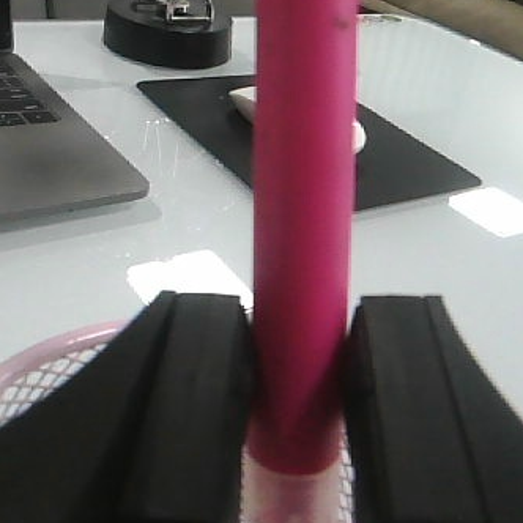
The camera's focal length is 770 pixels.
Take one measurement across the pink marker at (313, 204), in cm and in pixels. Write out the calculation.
Actual size ≈ 1.3 cm
Edge pixels: (256, 204), (352, 205)
Apparent size = √((352 − 256)² + (205 − 204)²) = 96 px
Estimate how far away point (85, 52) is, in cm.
60.9
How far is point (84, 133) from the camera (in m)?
0.461
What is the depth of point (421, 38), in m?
0.841
